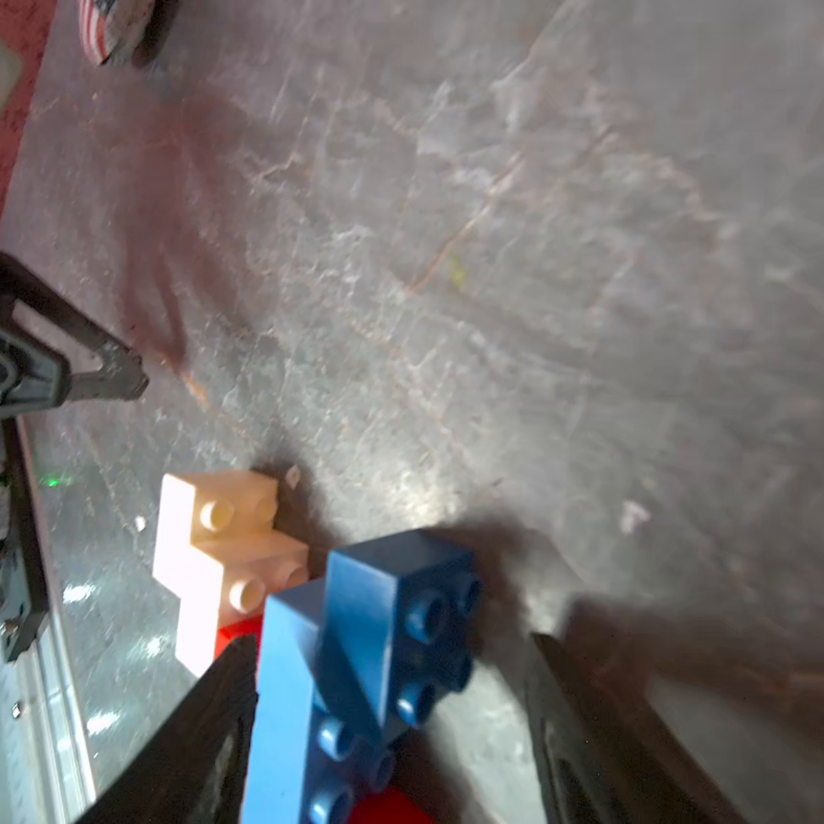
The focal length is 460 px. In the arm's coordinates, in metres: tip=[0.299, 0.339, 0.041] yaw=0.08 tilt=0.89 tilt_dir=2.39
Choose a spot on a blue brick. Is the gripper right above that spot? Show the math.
Blue brick: pixel (402, 581)
Spot straight below the gripper: (386, 668)
Error right in the image ≈ 0.006 m
Error up in the image ≈ 0.018 m
Image right, in the arm's axes = (cos(yaw), sin(yaw)) = (cos(0.08), sin(0.08)) = (0.997, 0.080)
Image up, in the arm's axes = (-sin(yaw), cos(yaw)) = (-0.080, 0.997)
Move = error right × image right + error up × image up = 0.006 × (0.997, 0.080) + 0.018 × (-0.080, 0.997) = (0.005, 0.018) m
Target = tip + move = (0.299, 0.339) + (0.005, 0.018) = (0.304, 0.357) m
Distance to move = √(0.005² + 0.018²) = 0.019 m
Lined up (within 0.02 m)? 0.019 < 0.02, so yes
